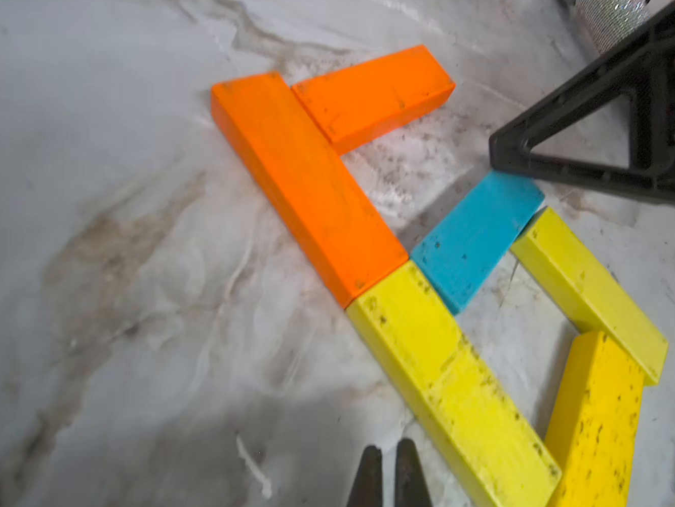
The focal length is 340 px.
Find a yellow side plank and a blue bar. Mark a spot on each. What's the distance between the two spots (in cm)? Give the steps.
Yellow side plank: pixel (591, 290), depth ≈ 16.4 cm
Blue bar: pixel (474, 237), depth ≈ 14.6 cm
Gap in the image plane ≈ 6.6 cm
Depth gap = 16.4 − 14.6 = 1.8 cm
Straight-line distance = √(gap in the image plane² + depth gap²) = √(6.6² + 1.8²) = 6.8 cm
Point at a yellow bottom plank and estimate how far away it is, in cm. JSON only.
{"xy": [591, 454], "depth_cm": 12.8}
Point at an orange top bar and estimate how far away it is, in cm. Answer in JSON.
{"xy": [369, 95], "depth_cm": 15.3}
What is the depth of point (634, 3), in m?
0.274
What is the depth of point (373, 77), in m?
0.158
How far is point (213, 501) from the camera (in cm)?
9.1
